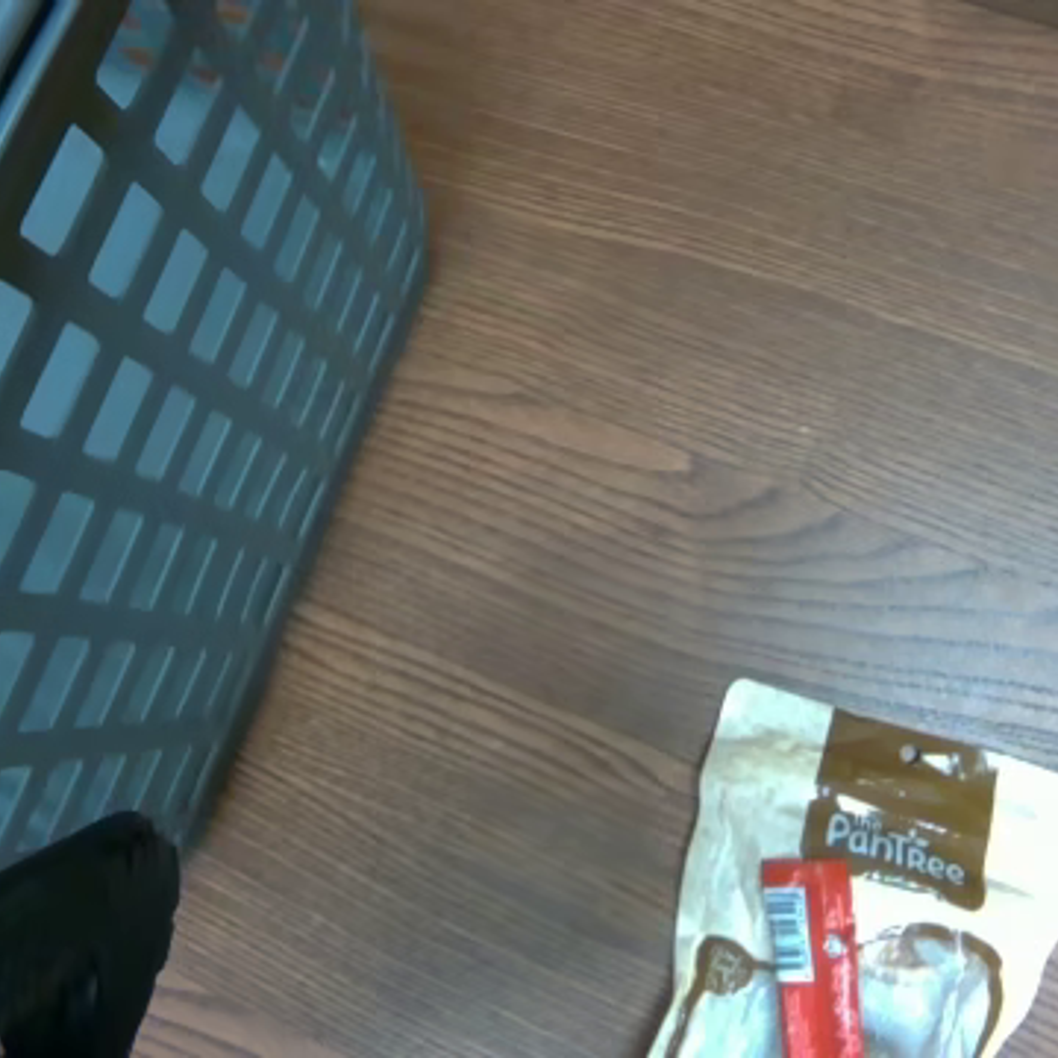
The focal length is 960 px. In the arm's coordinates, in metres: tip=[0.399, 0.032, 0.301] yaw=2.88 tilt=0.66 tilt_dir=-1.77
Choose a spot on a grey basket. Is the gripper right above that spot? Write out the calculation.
Grey basket: pixel (16, 415)
Going straight down, the gripper lands at: (697, 766)
Error right in the image: about -0.141 m
Error up in the image: about 0.078 m
Image right, in the arm's axes = (cos(yaw), sin(yaw)) = (cos(2.88), sin(2.88)) = (-0.966, 0.259)
Image up, in the arm's axes = (-sin(yaw), cos(yaw)) = (-0.259, -0.966)
Move = error right * image right + error up * image up = -0.141 * (-0.966, 0.259) + 0.078 * (-0.259, -0.966) = (0.116, -0.112) m
New position = tip + move = (0.399, 0.032) + (0.116, -0.112) = (0.515, -0.080) m
Length of the move = sqrt(0.116^2 + (-0.112)^2) = 0.161 m
Lined up (within 0.02 m)? 0.161 >= 0.02, so no
